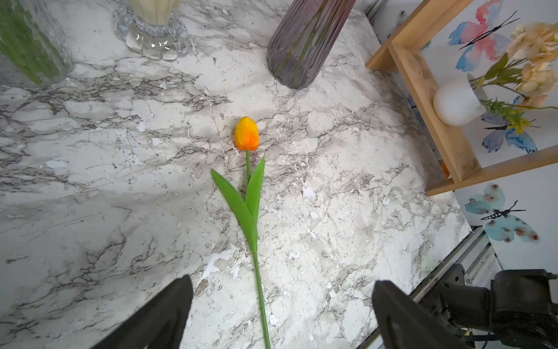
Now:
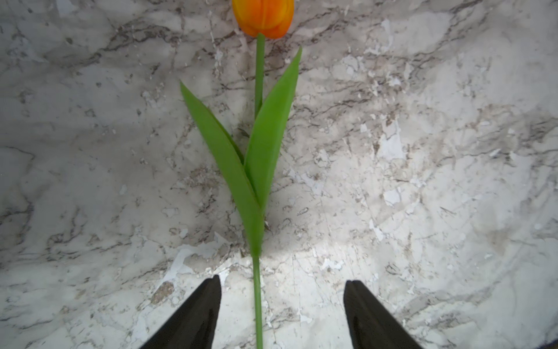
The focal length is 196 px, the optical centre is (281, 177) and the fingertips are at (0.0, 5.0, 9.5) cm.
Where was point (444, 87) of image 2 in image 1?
[323, 165]
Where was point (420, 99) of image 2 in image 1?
[315, 170]
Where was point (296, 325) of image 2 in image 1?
[281, 298]
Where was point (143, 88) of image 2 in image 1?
[191, 173]
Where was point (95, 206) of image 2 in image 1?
[163, 235]
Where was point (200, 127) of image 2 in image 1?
[220, 189]
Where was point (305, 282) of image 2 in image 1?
[282, 268]
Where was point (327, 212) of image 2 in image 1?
[286, 226]
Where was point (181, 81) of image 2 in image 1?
[211, 169]
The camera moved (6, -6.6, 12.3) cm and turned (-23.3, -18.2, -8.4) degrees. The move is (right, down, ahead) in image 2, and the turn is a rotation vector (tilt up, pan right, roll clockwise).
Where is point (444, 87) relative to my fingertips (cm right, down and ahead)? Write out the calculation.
Match in image 1: (323, 165)
Lens distortion: small
Without the rotation = (323, 165) rotated by (23.3, 18.2, 8.4) degrees = (415, 83)
Disparity in x = 415 - 444 = -29 px
Pixels from centre = 415 - 281 = 134 px
Depth = (focal length × move right - pixels from centre × move ahead) / disparity = (196 × 6 - 134 × 12.3) / (-29) = (1176 - 1648.2) / (-29) = -472.2 / (-29) = 16.3 cm
Right of the camera ≈ 13.6 cm
Down from the camera ≈ -7.0 cm
From the fingertips = (right, down, depth) - fingertips = (13.6, -7.0, 16.3) - (0.0, 5.0, 9.5) = (13.6, -12.0, 6.8) cm
Between the fingers? no
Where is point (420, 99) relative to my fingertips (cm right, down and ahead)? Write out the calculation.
Match in image 1: (315, 170)
Lens distortion: small, but non-square pixels can throw off triangulation
Estimated depth ≈ 15.2 cm
Right of the camera ≈ 10.8 cm
Down from the camera ≈ -5.7 cm
From the fingertips = (right, down, depth) - fingertips = (10.8, -5.7, 15.2) - (0.0, 5.0, 9.5) = (10.8, -10.7, 5.7) cm
Between the fingers? no
